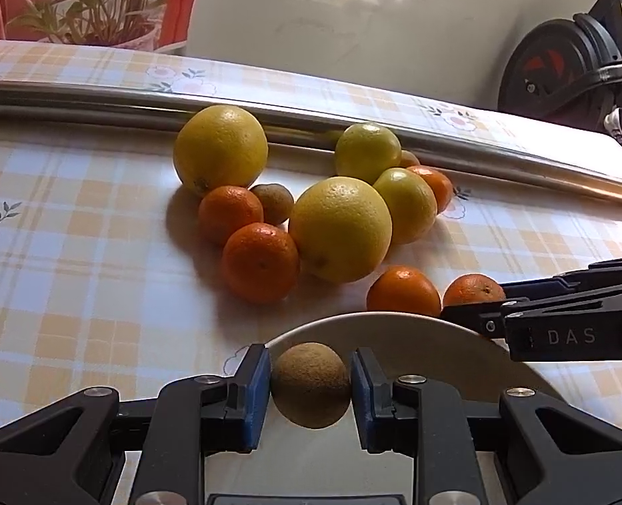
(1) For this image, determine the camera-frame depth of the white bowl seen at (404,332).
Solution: ~9.3 in
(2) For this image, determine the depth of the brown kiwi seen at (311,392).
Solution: ~5.4 in
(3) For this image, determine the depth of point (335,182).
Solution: ~10.4 in
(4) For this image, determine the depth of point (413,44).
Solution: ~57.3 in
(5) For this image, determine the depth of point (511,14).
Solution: ~54.8 in
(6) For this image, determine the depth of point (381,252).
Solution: ~10.3 in
